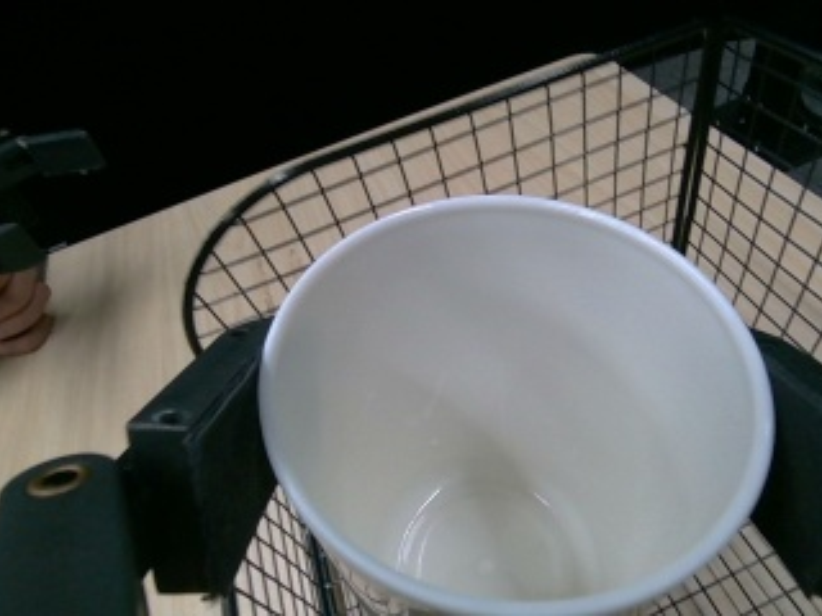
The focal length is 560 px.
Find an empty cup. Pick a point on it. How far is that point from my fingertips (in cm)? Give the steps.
Where the fingertips would meet: at (482, 340), depth ≈ 11.2 cm
Empty cup: at (512, 386), depth ≈ 11.5 cm
Ahead = object depth - fingertip depth = 11.5 - 11.2 = 0.3 cm
Right of the fingertips ≈ 0.6 cm
Down from the fingertips ≈ 1.0 cm
Straight-line distance = √(ahead² + right² + down²) = √(0.3² + 0.6² + 1.0²) = 1.2 cm
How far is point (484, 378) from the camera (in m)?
0.115
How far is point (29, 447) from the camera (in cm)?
32.5
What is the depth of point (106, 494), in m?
0.055
